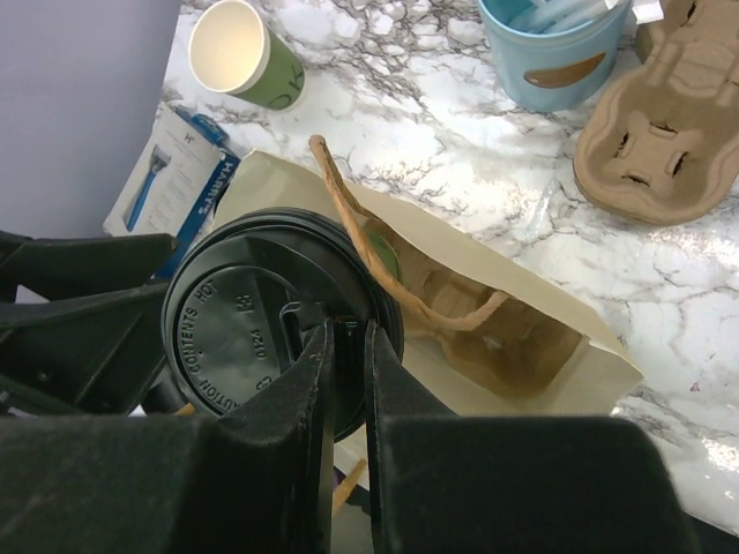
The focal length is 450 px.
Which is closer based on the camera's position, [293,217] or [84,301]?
[293,217]

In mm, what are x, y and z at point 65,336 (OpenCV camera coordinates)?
(-135, 25, 197)

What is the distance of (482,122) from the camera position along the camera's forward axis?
454 millimetres

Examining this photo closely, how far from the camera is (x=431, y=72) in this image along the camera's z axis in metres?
0.471

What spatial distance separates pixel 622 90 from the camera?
33.4cm

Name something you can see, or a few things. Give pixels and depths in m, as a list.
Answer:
- unlidded green cup [237,52]: 0.442 m
- blue packet [173,173]: 0.562 m
- cardboard cup carrier [664,127]: 0.359 m
- black lid [248,335]: 0.158 m

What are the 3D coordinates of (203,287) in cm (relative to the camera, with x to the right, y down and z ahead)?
(-5.9, 0.3, 15.7)

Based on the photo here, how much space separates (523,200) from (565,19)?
174 mm

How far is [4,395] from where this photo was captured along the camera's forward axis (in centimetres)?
17.9

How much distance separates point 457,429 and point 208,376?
0.488ft

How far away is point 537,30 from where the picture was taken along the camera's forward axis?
0.341 m

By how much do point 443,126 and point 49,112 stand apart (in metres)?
0.457

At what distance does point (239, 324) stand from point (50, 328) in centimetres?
9.9

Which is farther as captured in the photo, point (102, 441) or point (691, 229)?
point (691, 229)

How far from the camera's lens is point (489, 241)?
455 millimetres

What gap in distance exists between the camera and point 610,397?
18.1cm

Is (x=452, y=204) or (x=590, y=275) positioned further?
(x=452, y=204)

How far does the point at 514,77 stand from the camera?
377 millimetres
